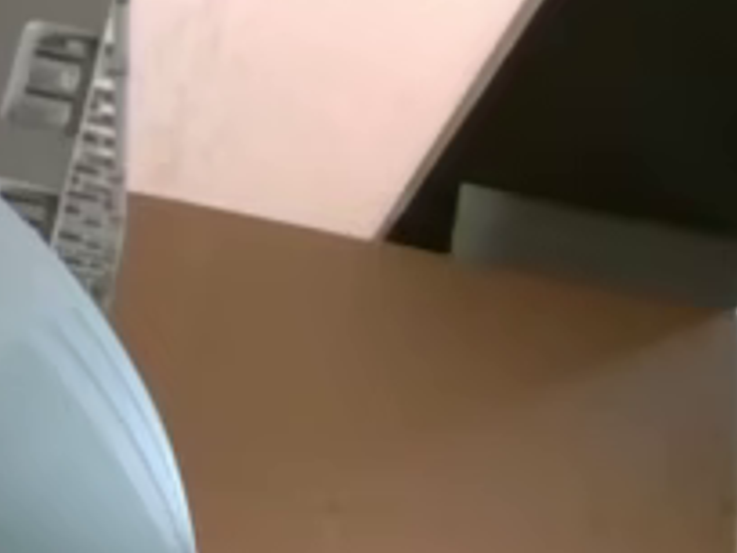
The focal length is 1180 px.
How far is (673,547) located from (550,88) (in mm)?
542

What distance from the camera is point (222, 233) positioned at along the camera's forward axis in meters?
1.26

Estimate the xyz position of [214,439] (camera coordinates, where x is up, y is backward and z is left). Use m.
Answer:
(-0.166, -1.196, 0.160)

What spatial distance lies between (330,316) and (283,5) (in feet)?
1.57

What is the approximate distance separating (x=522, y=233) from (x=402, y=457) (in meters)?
0.28

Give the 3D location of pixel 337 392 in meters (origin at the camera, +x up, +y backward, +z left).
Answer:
(-0.120, -1.235, 0.036)

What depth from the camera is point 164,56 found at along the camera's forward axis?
935 millimetres

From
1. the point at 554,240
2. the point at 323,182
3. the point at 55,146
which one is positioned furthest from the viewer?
the point at 554,240

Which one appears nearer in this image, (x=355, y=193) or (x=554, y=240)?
(x=355, y=193)

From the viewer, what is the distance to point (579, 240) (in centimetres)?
133.9

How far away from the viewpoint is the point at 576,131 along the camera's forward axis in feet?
3.49

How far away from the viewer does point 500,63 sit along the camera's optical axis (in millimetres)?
907

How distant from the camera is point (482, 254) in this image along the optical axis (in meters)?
1.31

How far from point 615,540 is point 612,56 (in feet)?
1.81

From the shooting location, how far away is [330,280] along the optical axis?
1268 mm

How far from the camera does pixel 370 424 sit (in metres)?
1.23

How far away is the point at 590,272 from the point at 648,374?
0.12 metres

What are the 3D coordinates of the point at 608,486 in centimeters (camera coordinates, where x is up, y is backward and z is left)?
(-21.6, -126.7, -24.1)

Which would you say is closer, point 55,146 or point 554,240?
point 55,146

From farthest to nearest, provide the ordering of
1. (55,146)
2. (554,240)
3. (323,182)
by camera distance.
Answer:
(554,240) > (323,182) > (55,146)

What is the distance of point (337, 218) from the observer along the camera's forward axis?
1.26 m

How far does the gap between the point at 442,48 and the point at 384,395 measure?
1.516 ft
